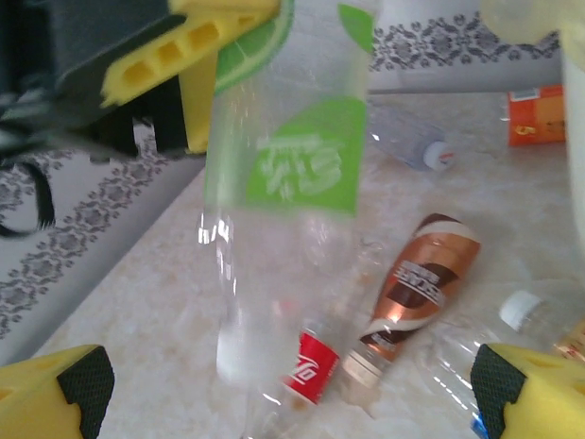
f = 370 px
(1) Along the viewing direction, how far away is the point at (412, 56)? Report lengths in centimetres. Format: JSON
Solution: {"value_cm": 54.9}
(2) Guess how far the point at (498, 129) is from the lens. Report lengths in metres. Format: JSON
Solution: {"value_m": 0.455}
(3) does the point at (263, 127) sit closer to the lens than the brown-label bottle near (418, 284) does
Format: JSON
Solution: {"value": true}
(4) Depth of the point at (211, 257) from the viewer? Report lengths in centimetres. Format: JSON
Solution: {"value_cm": 55.6}
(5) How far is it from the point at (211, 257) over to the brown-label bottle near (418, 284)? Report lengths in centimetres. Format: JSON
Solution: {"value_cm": 33.3}
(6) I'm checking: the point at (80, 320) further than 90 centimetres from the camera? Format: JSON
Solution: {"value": false}
